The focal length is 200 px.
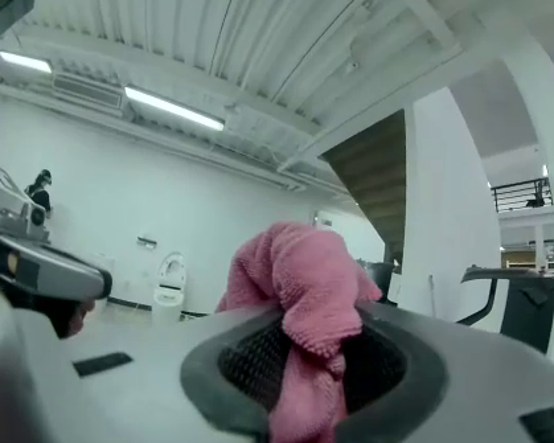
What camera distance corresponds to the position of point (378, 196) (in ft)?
8.350

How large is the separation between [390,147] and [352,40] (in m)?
1.230

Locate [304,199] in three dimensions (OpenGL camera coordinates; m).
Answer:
(0.563, 0.461, -4.049)

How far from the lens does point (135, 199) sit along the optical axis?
9.499ft

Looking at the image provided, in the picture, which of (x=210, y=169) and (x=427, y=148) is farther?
(x=210, y=169)

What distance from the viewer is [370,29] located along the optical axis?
37.60 inches

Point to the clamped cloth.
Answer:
(291,304)

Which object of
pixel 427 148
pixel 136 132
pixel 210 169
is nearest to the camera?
pixel 427 148

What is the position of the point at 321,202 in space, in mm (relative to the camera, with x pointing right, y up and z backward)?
(960, 395, -4192)

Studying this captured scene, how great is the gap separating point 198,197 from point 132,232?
46.07 inches

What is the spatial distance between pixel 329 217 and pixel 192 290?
2.993m

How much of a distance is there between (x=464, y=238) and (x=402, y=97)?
4.965ft

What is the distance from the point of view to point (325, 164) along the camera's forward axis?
276.6 cm

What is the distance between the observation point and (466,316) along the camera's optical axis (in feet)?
2.874

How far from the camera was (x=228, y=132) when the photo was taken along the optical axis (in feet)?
9.551

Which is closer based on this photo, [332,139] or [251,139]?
[332,139]

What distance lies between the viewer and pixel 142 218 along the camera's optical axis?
9.589ft

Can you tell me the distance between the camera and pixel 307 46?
49.81 inches
